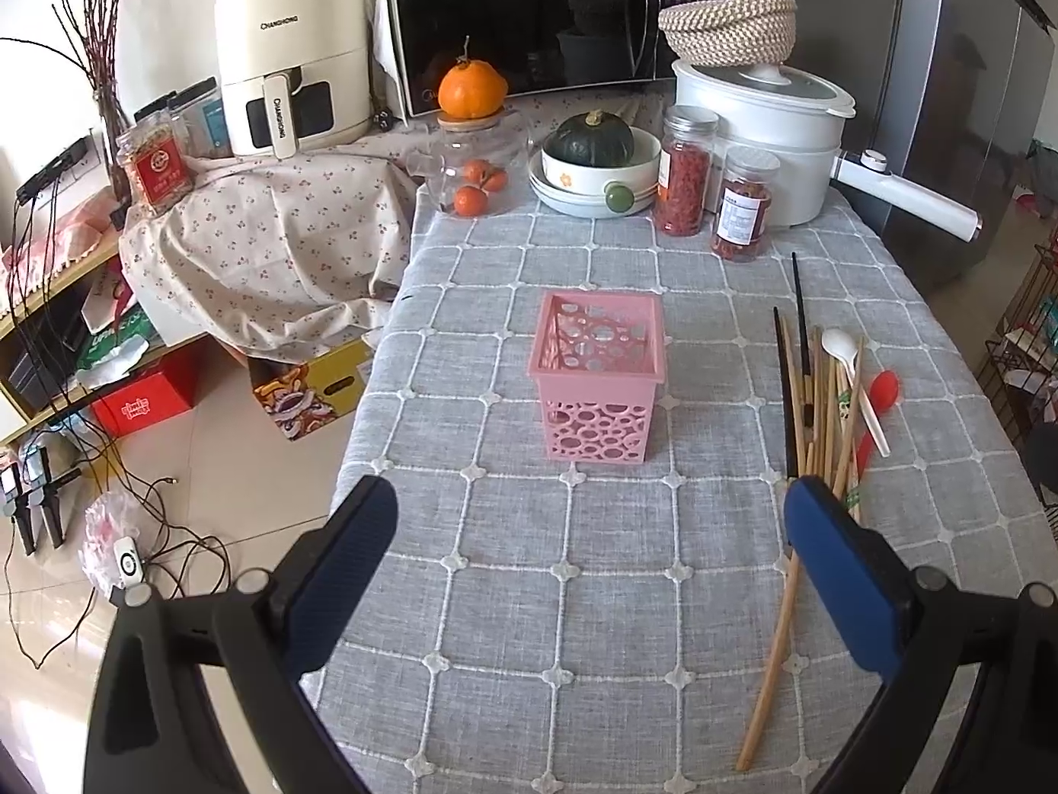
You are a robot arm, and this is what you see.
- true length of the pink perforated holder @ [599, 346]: 11.7 cm
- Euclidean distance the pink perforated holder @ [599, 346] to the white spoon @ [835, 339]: 23.7 cm
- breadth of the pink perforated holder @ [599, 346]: 7.5 cm
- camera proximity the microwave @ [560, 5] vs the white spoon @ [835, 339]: the white spoon
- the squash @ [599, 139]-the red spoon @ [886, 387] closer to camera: the red spoon
